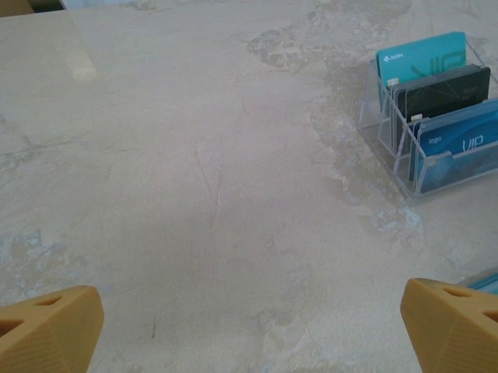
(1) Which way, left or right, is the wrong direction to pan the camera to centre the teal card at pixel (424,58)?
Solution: Left
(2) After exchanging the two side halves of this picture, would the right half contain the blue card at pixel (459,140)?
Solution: No
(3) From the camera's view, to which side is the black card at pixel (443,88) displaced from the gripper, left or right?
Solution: Right
